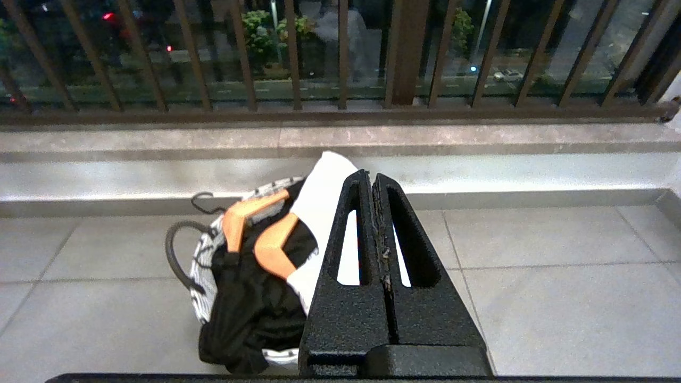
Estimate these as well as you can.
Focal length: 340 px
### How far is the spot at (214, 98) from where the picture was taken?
38.6 in.

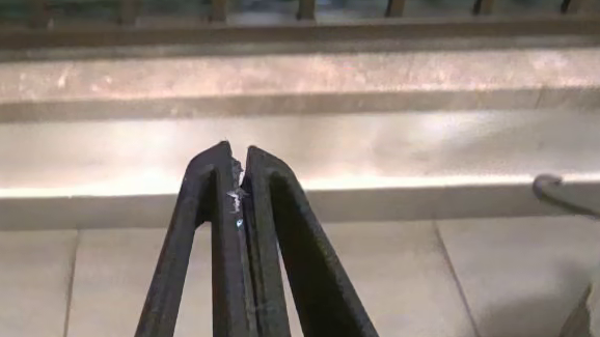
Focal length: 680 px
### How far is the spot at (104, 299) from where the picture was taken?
38.7 in.

